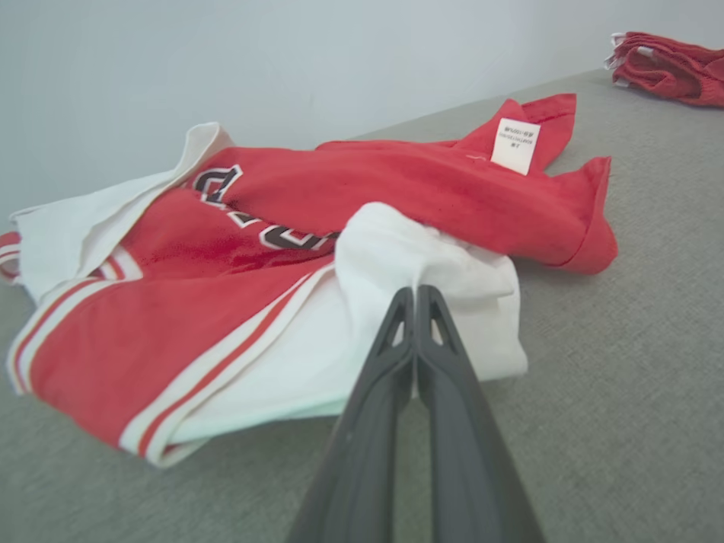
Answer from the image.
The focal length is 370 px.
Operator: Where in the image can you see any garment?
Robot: (229, 256)
